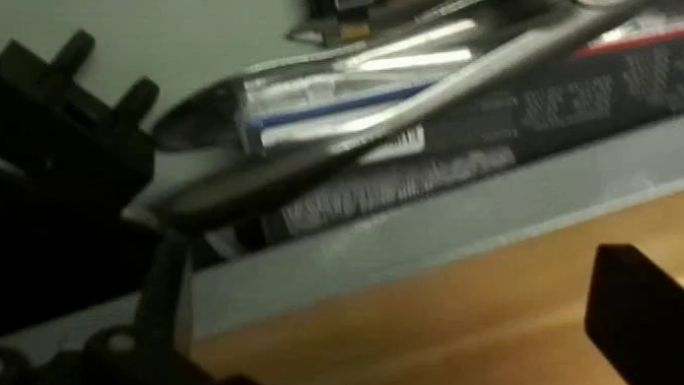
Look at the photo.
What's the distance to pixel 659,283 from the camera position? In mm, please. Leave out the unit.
145
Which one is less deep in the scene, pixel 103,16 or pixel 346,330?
pixel 346,330
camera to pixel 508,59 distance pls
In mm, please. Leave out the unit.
290
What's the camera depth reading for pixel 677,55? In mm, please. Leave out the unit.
298
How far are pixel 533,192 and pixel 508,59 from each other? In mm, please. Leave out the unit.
55
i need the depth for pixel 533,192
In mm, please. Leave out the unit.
270
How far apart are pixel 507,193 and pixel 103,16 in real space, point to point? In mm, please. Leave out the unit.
172
